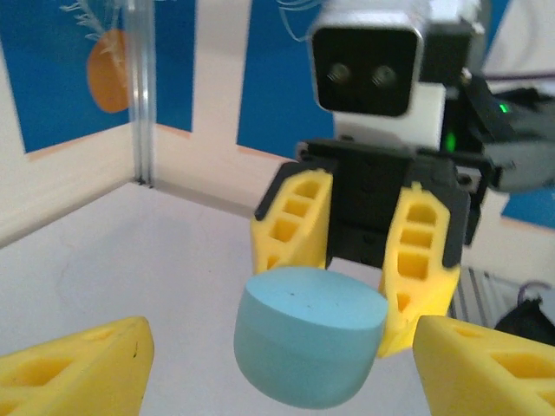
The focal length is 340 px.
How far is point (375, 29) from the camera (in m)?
0.12
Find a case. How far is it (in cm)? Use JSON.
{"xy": [308, 347], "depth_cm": 7.7}
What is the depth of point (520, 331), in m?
0.36
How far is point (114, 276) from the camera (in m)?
0.52
